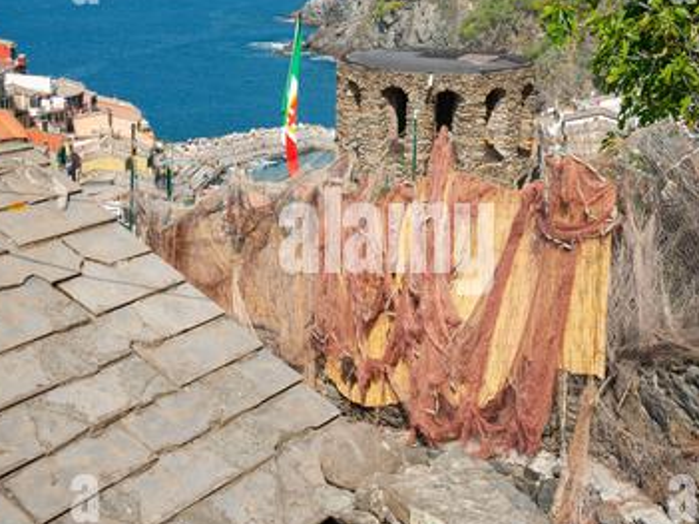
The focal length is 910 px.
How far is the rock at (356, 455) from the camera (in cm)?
370.9
